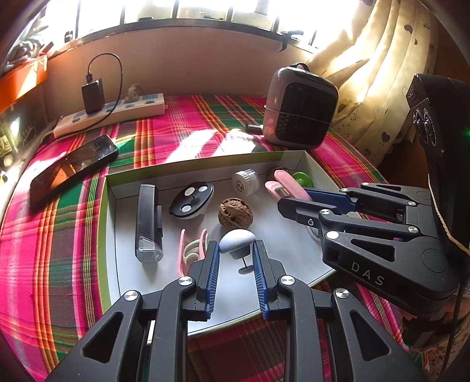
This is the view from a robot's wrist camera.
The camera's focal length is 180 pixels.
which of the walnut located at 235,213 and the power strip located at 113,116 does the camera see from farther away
power strip
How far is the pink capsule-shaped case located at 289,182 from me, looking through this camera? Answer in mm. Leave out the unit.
150
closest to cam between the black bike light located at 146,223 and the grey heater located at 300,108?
black bike light
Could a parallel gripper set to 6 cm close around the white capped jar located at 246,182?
Yes.
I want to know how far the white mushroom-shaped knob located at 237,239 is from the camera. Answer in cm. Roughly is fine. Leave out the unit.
12
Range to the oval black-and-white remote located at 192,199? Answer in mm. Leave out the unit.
161
